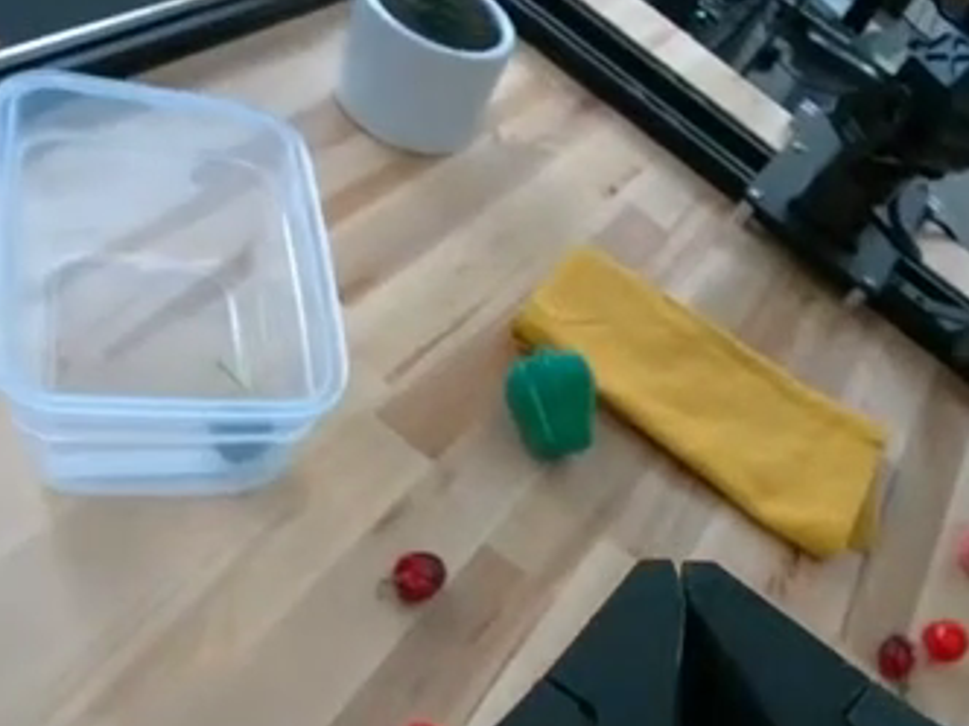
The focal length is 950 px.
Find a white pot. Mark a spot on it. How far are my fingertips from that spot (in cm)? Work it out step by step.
Where the fingertips would meet: at (694, 611), depth ≈ 11.0 cm
White pot: at (415, 91), depth ≈ 56.0 cm
Ahead = object depth − fingertip depth = 56.0 − 11.0 = 45.0 cm
Right of the fingertips ≈ -12.3 cm
Down from the fingertips ≈ -22.9 cm
Straight-line distance = √(ahead² + right² + down²) = √(45.0² + (-12.3)² + (-22.9)²) = 52.0 cm
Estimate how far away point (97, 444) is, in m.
0.338
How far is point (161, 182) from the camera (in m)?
0.459
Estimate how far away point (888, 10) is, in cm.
254.8
